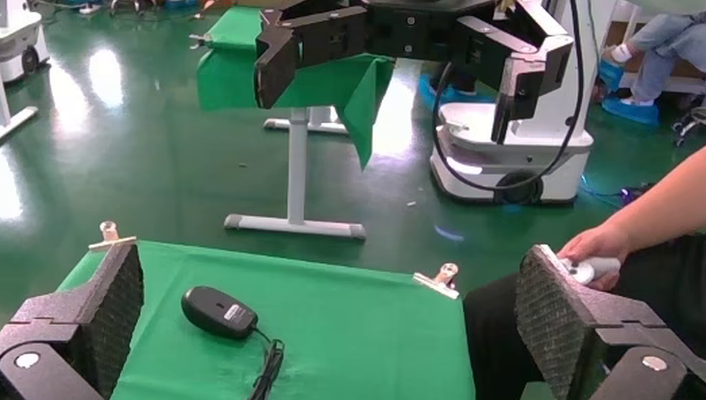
how much behind the surface at (x=258, y=266) is the surface at (x=159, y=89)
Give it in metres.
Answer:
about 2.95 meters
I'd like to know the distance between the surface at (x=173, y=169) and the mouse @ (x=219, y=311). Give it in metres.
Answer:
about 2.32 meters
Is the mouse @ (x=219, y=311) nearer than 0.47 meters to the camera or not?
Answer:
no
From the camera, how far is the surface at (x=662, y=46) (metres)?
Answer:
about 3.40 meters
Could you estimate how far the surface at (x=181, y=302) is from the camera (metres)?
Answer:
about 0.79 meters
distance the surface at (x=159, y=89) and the surface at (x=181, y=302)
Give it in metres.
Answer:
about 3.36 meters
How much more distant from the viewpoint is the surface at (x=158, y=75) than the surface at (x=173, y=169) (metres)?
Answer:
about 1.14 meters
